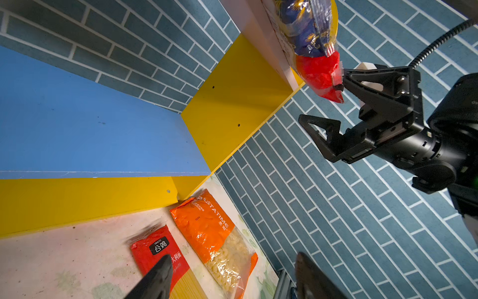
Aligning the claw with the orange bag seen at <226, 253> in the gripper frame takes 1.2 cm left and 31.4 cm down.
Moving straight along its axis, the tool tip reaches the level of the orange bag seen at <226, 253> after 23.7 cm.
